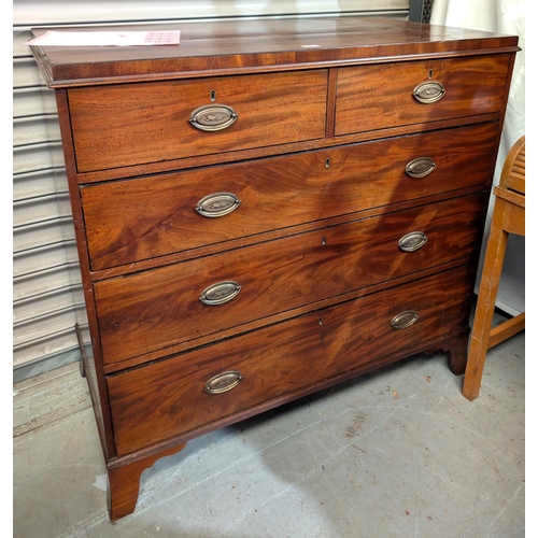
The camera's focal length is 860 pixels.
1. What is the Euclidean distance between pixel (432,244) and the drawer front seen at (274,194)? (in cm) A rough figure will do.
Roughly 56 centimetres.
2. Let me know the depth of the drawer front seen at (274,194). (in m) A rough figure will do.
Estimated at 2.01 metres.
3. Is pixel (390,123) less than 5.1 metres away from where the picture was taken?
yep
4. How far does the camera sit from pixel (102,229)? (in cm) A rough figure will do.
Estimated at 183 centimetres.
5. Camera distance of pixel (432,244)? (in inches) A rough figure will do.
About 93 inches from the camera.
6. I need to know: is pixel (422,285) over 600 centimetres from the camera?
nope
